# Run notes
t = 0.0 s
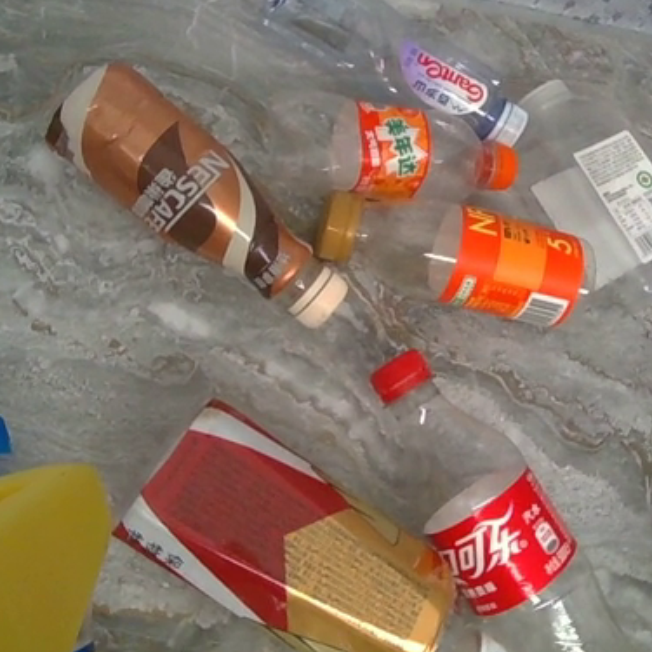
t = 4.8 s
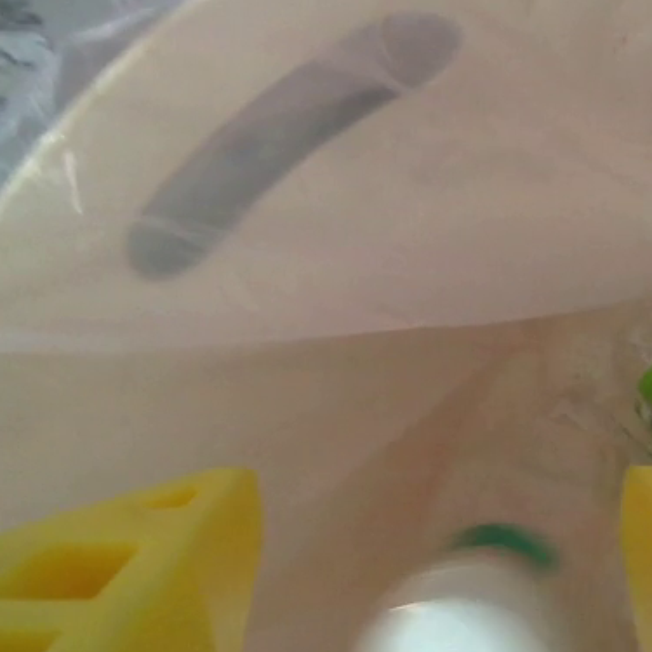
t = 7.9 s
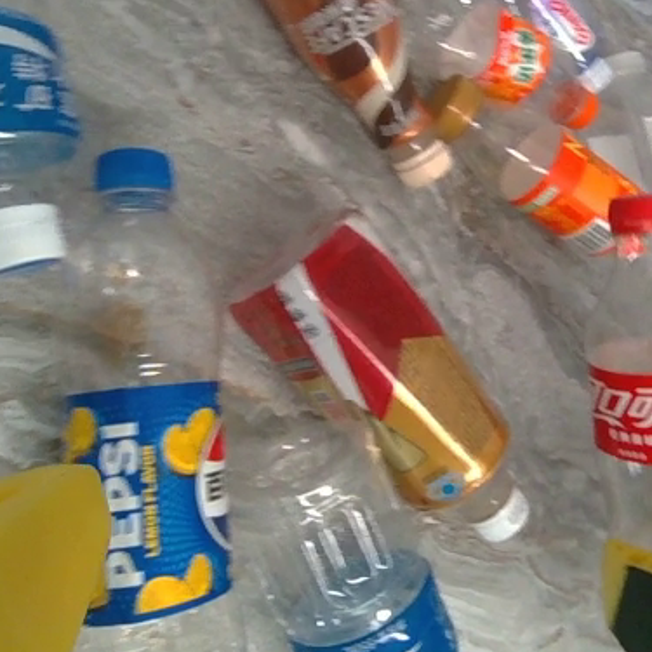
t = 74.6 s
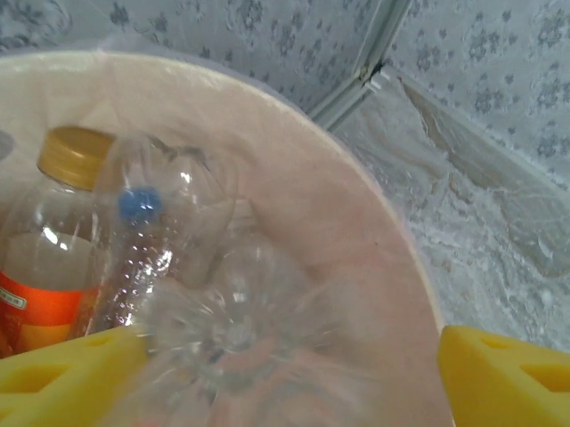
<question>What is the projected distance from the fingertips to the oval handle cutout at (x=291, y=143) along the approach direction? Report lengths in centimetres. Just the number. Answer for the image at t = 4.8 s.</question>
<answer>7.6</answer>
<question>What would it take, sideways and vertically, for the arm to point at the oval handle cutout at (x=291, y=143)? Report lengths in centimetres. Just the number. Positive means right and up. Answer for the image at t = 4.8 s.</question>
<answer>[-3.3, 2.8]</answer>
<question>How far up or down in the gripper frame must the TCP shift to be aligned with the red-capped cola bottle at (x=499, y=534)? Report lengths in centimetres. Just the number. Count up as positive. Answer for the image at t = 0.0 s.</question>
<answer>-18.3</answer>
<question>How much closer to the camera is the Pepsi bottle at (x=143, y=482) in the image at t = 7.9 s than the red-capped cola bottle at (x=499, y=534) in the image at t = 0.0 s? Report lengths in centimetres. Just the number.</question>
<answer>8.1</answer>
